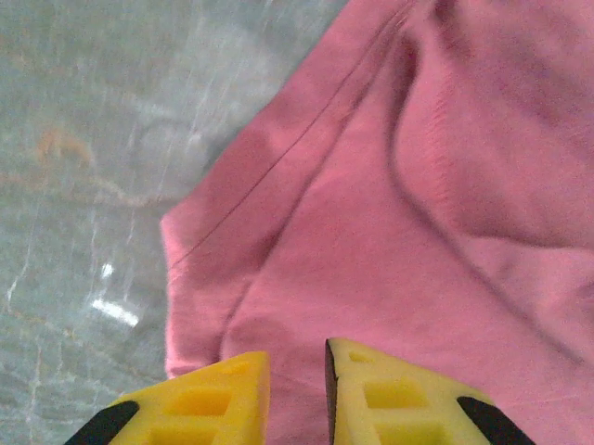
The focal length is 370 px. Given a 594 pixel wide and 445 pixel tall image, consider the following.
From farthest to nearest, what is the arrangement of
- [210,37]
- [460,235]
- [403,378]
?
[460,235] → [210,37] → [403,378]

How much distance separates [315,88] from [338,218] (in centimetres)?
4.8

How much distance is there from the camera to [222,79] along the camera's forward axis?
12.5 centimetres

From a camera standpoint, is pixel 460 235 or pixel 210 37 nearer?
pixel 210 37

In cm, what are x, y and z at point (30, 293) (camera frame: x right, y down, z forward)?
(-9.4, 2.5, 13.0)

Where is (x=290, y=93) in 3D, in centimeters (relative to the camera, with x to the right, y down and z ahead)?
(-0.1, -4.6, 12.9)

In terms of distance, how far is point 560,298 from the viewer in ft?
0.51

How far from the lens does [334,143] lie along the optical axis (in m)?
0.13

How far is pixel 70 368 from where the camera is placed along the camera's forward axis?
0.448 feet

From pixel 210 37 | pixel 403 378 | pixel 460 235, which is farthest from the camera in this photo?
pixel 460 235

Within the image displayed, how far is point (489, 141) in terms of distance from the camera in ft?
0.46

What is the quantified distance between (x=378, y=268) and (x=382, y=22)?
0.296 ft

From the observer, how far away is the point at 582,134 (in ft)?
0.47

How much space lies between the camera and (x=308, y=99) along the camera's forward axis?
0.13m

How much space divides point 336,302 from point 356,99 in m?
0.08

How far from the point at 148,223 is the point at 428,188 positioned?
0.346ft

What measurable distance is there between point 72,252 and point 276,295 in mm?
75

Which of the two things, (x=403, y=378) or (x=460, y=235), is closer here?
(x=403, y=378)

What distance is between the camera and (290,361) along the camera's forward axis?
146 mm

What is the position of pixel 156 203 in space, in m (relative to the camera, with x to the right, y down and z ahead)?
(-0.048, -0.007, 0.130)

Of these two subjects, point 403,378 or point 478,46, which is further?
point 478,46

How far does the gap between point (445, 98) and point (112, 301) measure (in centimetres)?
14.5

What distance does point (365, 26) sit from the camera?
0.419 feet
